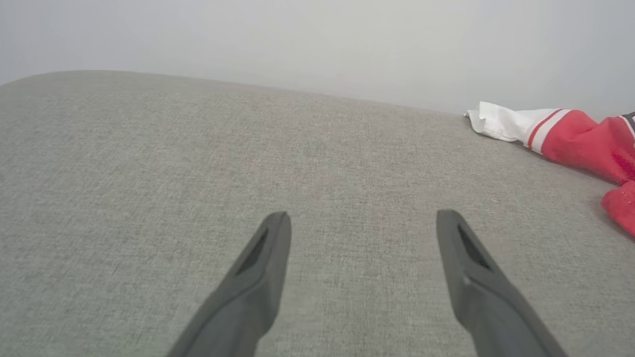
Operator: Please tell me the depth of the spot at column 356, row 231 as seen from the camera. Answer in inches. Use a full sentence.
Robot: The distance from the camera to the spot at column 356, row 231 is 8.7 inches.
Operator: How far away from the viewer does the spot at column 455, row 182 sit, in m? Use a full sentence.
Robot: The camera sees the spot at column 455, row 182 at a depth of 0.265 meters.
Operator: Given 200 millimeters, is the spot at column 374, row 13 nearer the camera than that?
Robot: no
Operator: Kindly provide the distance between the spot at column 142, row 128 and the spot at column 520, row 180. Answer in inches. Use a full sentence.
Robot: A string stretched from the spot at column 142, row 128 to the spot at column 520, row 180 would measure 11.9 inches.
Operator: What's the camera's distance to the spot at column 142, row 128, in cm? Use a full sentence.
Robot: Measured from the camera, the spot at column 142, row 128 is 31.1 centimeters away.
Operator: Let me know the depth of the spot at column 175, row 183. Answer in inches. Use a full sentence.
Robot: The range from the camera to the spot at column 175, row 183 is 10.0 inches.
